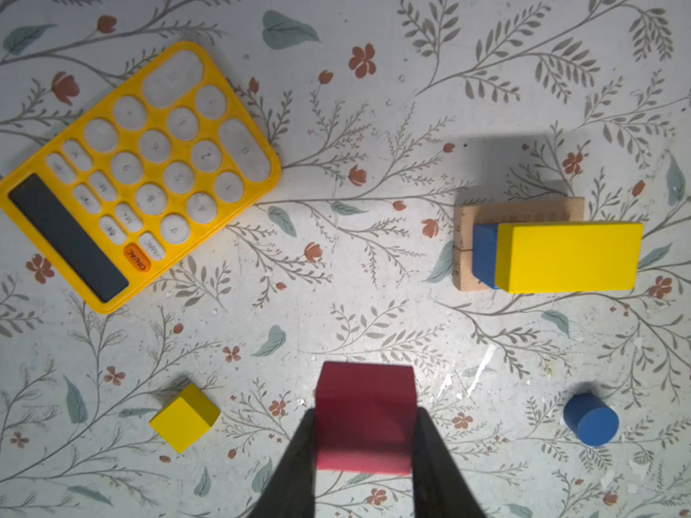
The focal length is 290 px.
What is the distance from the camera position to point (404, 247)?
18.9 centimetres

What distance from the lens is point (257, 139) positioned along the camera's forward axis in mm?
172

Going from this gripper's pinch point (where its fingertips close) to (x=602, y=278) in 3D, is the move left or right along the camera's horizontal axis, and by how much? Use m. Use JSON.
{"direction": "right", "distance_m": 0.117}

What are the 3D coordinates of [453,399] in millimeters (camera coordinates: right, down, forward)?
(80, 96, 208)

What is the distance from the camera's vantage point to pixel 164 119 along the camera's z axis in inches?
6.64

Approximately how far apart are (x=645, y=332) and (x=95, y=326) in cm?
38.2

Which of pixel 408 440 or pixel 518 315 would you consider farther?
pixel 518 315

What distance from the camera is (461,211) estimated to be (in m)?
0.170

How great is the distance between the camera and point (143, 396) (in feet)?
0.710

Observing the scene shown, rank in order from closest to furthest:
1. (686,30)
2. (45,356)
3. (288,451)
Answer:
(288,451), (686,30), (45,356)

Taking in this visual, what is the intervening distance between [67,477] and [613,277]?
0.378 metres

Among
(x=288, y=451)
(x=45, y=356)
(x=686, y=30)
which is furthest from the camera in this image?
(x=45, y=356)

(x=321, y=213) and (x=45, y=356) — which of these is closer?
(x=321, y=213)

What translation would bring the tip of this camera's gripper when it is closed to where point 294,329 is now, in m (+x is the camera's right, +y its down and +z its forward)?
(-0.040, -0.006, 0.109)

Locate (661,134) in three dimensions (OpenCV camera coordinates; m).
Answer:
(0.199, -0.073, 0.169)

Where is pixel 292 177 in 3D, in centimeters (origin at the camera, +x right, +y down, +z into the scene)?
(-3.2, -4.7, 18.3)

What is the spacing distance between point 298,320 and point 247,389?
6.2 cm

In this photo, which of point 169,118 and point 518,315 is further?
point 518,315

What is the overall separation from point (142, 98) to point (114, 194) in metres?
0.052

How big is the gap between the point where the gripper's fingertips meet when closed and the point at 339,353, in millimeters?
112

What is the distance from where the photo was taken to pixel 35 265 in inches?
7.89

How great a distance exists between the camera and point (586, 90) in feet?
0.546

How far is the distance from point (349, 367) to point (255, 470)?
0.187 m

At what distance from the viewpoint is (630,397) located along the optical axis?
8.00 inches

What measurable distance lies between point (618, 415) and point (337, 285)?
0.233 meters

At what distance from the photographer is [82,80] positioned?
0.584 feet

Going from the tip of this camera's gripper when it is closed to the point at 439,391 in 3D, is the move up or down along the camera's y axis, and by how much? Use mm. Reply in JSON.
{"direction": "down", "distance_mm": 39}
